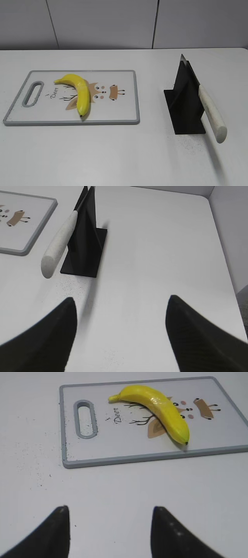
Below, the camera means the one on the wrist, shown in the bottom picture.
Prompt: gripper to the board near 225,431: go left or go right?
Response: right

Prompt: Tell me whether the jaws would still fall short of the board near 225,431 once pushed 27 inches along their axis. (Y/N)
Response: N

